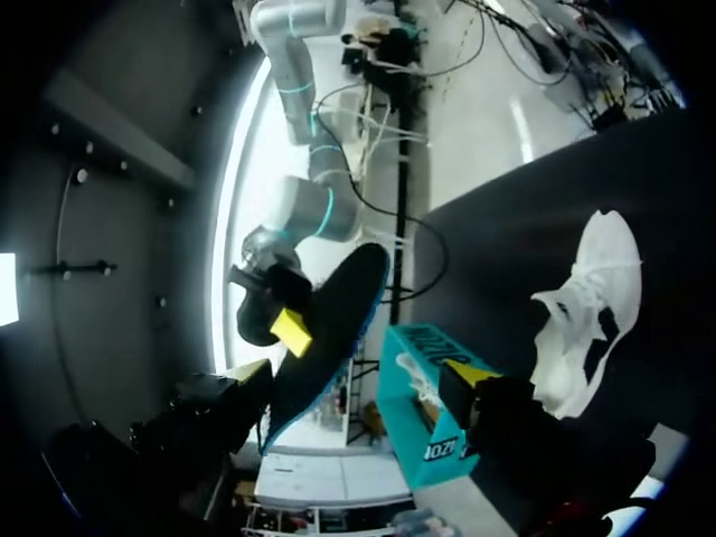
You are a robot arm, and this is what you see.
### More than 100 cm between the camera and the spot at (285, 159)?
yes

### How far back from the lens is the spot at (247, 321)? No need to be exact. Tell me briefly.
About 26 cm.

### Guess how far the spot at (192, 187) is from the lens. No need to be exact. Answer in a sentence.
Its depth is about 244 cm.

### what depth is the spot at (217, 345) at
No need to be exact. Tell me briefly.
253 cm or so.

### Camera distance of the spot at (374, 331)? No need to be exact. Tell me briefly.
Looks like 328 cm.

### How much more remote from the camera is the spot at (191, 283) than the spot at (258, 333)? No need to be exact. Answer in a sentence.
The spot at (191, 283) is 231 cm farther back.

